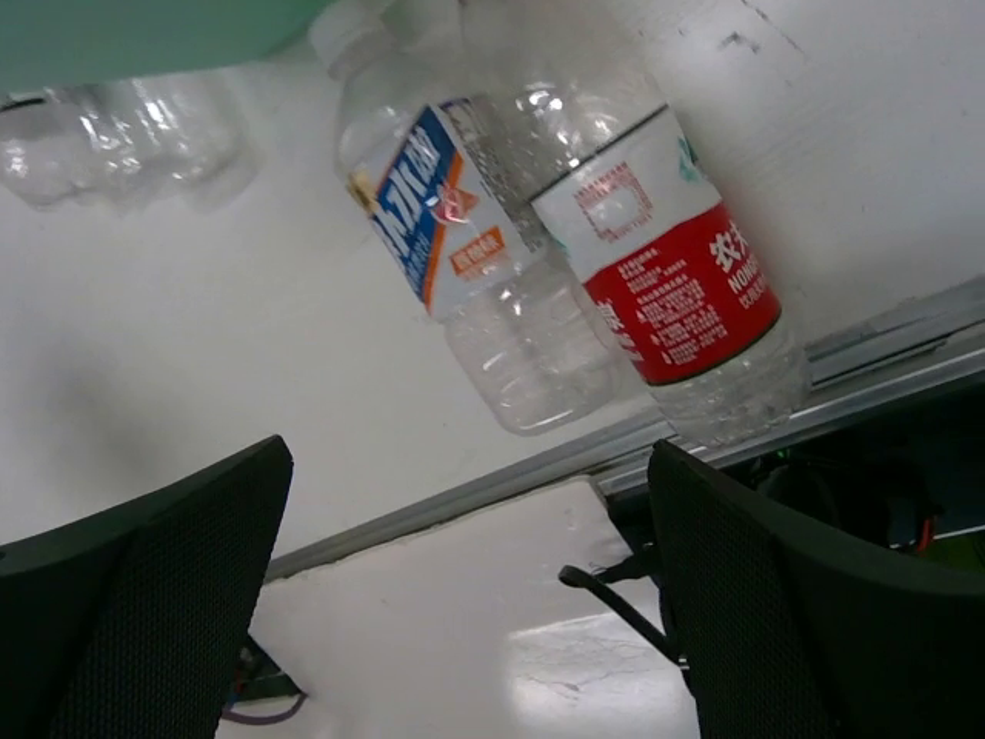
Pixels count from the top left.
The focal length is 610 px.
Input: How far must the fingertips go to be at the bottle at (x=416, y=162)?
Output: Estimated at 130 millimeters.
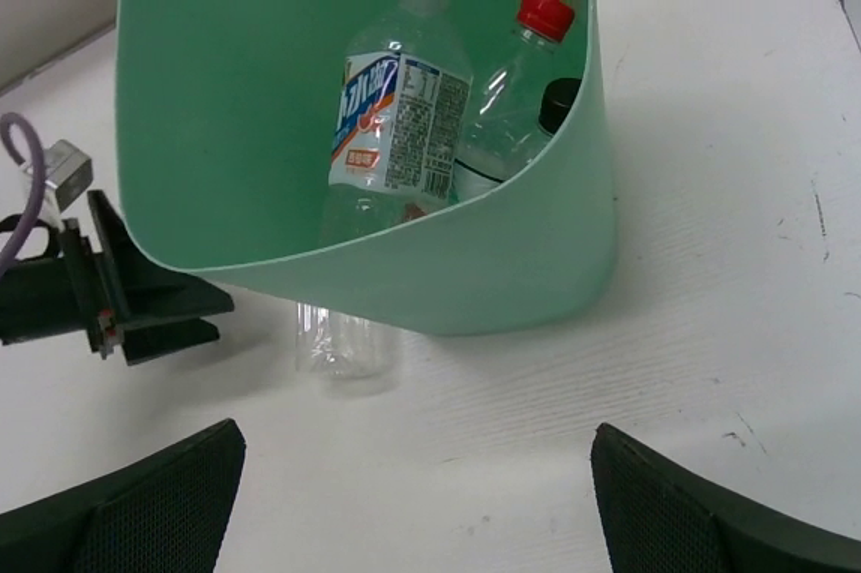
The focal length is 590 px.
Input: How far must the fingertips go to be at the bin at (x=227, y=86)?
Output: Estimated at 252 millimeters.
